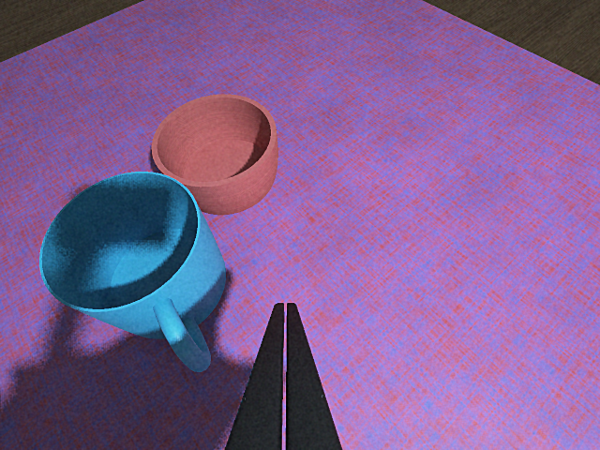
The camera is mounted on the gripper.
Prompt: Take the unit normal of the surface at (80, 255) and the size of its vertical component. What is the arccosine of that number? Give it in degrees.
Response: around 88 deg

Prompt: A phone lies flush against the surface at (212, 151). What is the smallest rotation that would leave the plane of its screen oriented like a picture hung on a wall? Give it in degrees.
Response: around 90 deg

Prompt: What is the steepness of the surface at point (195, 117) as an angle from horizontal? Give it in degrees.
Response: around 88 deg

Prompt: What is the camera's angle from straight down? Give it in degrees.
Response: around 30 deg

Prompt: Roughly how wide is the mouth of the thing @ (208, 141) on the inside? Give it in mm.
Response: around 84 millimeters

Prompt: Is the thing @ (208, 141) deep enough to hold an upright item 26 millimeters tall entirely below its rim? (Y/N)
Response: Y

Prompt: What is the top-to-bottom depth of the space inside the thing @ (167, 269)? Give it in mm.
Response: around 65 millimeters

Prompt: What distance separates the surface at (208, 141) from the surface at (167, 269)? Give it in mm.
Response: around 123 millimeters

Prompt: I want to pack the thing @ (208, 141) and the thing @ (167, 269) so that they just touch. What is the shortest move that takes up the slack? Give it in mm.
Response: around 12 millimeters

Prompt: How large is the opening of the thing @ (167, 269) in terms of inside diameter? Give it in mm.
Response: around 83 millimeters

